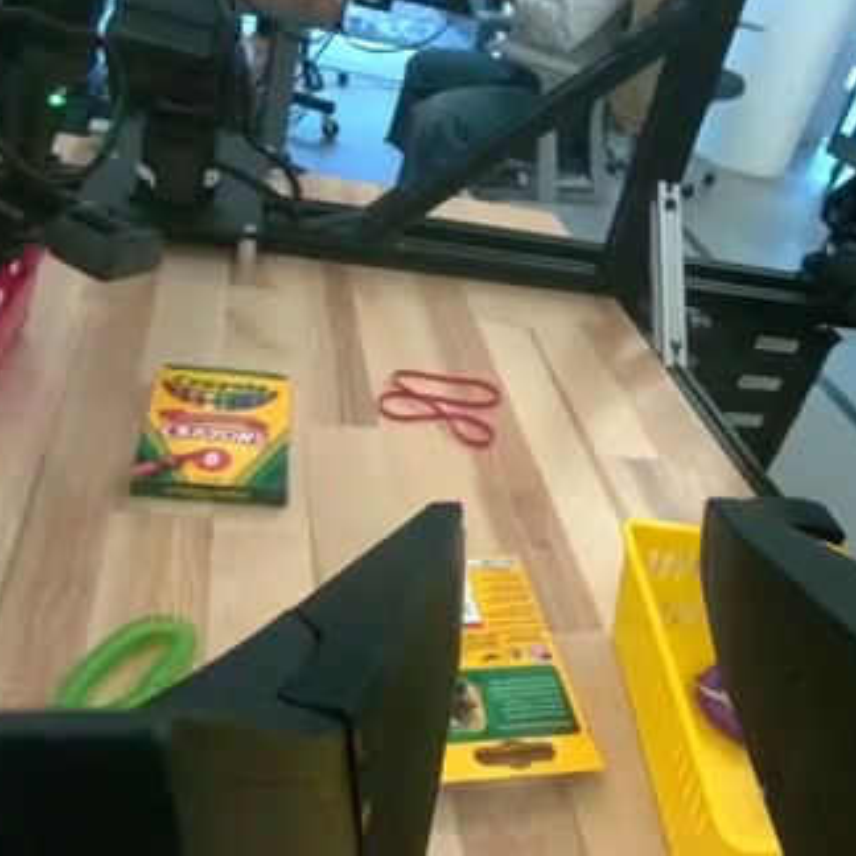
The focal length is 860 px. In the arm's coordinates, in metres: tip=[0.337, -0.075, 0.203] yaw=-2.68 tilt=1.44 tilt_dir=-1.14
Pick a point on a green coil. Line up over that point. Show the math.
Green coil: pixel (154, 632)
Where the gripper would land: below the picture
Gap right in the picture ≈ -0.108 m
Gap up in the picture ≈ 0.163 m
Picture right, in the arm's axes = (cos(yaw), sin(yaw)) = (cos(-2.68), sin(-2.68)) = (-0.895, -0.445)
Picture up, in the arm's axes = (-sin(yaw), cos(yaw)) = (0.445, -0.895)
Move = gap right * picture right + gap up * picture up = -0.108 * (-0.895, -0.445) + 0.163 * (0.445, -0.895) = (0.169, -0.098) m
Target = tip + move = (0.337, -0.075) + (0.169, -0.098) = (0.506, -0.173) m
Length of the move = sqrt(0.169^2 + (-0.098)^2) = 0.195 m
Lined up to begin with (within 0.02 m)? 0.195 >= 0.02, so no
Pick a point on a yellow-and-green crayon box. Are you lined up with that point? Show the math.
Yellow-and-green crayon box: pixel (220, 410)
Where the gripper would land: below the picture
Gap right in the picture ≈ -0.126 m
Gap up in the picture ≈ 0.303 m
Picture right, in the arm's axes = (cos(yaw), sin(yaw)) = (cos(-2.68), sin(-2.68)) = (-0.895, -0.445)
Picture up, in the arm's axes = (-sin(yaw), cos(yaw)) = (0.445, -0.895)
Move = gap right * picture right + gap up * picture up = -0.126 * (-0.895, -0.445) + 0.303 * (0.445, -0.895) = (0.248, -0.215) m
Target = tip + move = (0.337, -0.075) + (0.248, -0.215) = (0.585, -0.290) m
Length of the move = sqrt(0.248^2 + (-0.215)^2) = 0.328 m
Lined up (within 0.02 m)? 0.328 >= 0.02, so no
